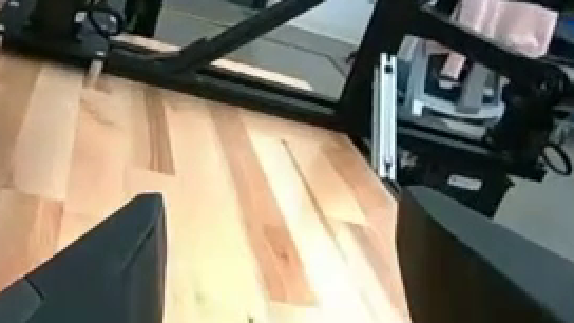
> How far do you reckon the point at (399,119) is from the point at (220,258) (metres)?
0.473
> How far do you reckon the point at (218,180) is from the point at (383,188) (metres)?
0.198
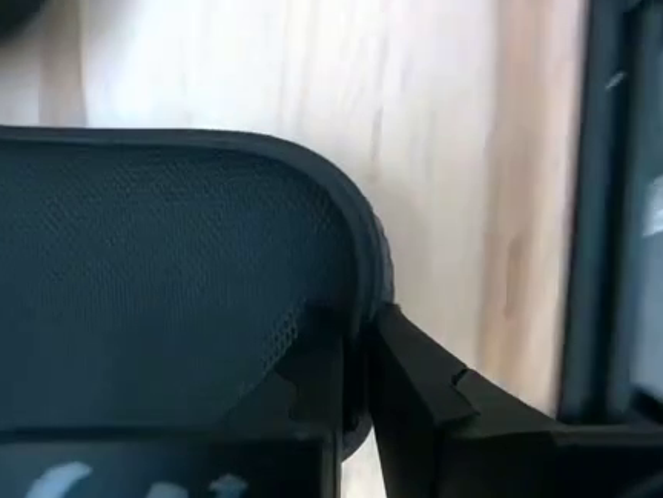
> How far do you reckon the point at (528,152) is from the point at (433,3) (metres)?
0.050
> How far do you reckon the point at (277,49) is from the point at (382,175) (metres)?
0.047
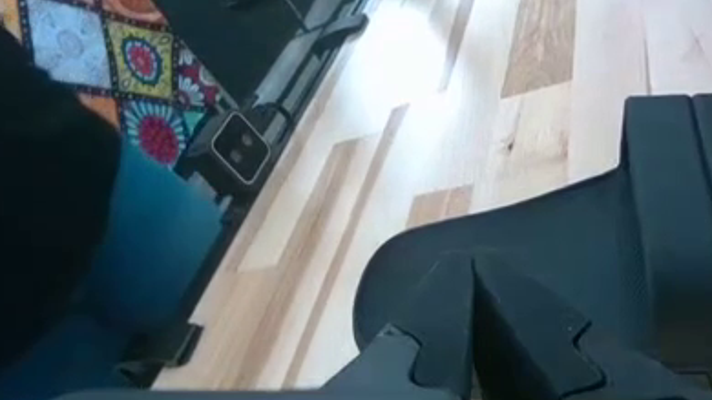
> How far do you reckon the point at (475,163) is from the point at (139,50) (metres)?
2.351
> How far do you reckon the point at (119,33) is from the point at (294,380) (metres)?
2.355
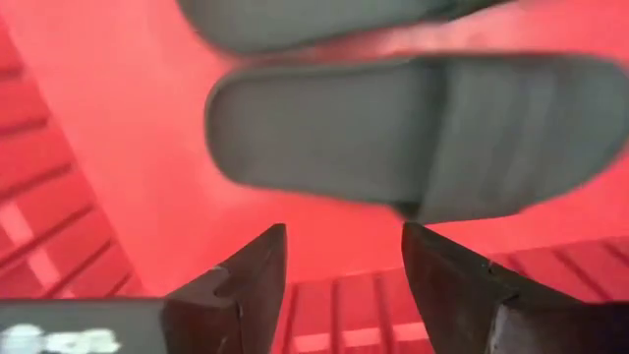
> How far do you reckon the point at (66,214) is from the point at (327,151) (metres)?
0.179
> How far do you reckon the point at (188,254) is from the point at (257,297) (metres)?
0.195
